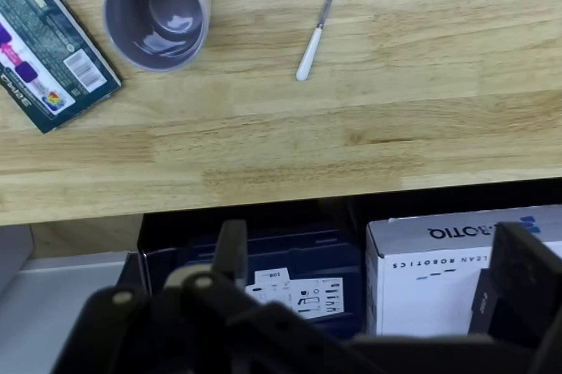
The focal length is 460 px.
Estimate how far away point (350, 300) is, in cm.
97.1
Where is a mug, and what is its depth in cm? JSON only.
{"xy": [157, 2], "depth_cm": 47.6}
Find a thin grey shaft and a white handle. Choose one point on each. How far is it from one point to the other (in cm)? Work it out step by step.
Thin grey shaft: pixel (326, 7), depth ≈ 49.2 cm
White handle: pixel (304, 67), depth ≈ 51.5 cm
Offset across the image ≈ 6.2 cm
Depth offset = 51.5 - 49.2 = 2.3 cm
Straight-line distance = sqrt(offset across the image^2 + depth offset^2) = sqrt(6.2^2 + 2.3^2) = 6.6 cm
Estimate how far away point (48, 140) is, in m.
0.55
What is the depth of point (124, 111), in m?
0.54
